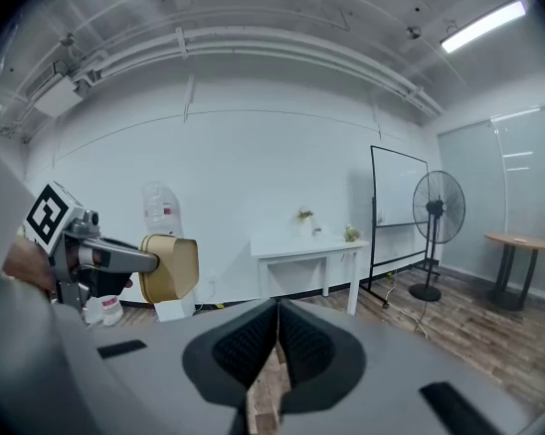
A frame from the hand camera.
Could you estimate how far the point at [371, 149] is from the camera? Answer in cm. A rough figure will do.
approximately 137 centimeters
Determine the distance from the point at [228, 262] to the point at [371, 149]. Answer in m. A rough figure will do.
approximately 1.96 meters
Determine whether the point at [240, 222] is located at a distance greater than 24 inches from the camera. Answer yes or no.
yes
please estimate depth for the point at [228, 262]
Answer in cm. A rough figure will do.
approximately 147 centimeters
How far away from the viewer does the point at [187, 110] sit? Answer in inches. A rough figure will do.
approximately 53 inches
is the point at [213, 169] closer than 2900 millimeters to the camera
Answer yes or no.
yes
